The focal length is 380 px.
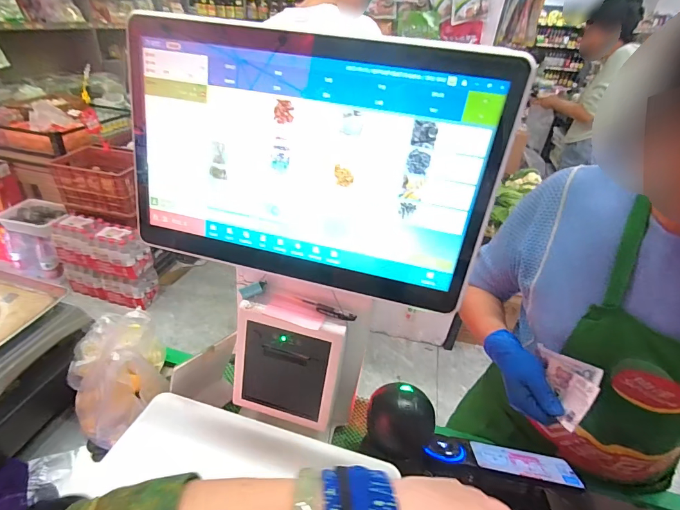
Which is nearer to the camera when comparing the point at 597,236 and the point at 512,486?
the point at 597,236

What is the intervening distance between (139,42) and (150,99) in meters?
0.052

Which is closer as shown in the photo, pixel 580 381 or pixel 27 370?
pixel 580 381

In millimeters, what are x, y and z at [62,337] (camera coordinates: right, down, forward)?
(-559, 166, 723)

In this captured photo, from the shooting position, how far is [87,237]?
2.102 metres

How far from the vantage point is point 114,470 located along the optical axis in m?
0.463

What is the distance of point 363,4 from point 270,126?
47.07 inches

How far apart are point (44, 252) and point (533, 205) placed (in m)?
2.712

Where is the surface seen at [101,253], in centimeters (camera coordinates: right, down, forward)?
(-138.5, -0.9, 211.1)

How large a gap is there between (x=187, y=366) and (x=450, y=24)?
2167 millimetres

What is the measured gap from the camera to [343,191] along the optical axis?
0.376m

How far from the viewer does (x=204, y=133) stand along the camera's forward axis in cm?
38.2

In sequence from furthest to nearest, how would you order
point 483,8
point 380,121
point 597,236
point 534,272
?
point 483,8
point 534,272
point 597,236
point 380,121

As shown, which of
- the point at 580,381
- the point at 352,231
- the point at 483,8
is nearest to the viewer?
the point at 352,231

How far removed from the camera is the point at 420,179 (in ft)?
1.170

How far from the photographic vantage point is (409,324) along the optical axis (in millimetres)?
2156

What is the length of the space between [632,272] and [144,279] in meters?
2.311

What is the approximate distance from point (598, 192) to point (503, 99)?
13.50 inches

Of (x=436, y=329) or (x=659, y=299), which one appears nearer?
(x=659, y=299)

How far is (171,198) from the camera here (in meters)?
0.421

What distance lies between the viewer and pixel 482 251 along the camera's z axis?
2.429 ft

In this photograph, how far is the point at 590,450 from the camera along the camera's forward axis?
0.632 meters

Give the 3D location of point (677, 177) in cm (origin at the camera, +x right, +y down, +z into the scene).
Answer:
(38.5, -8.8, 45.5)
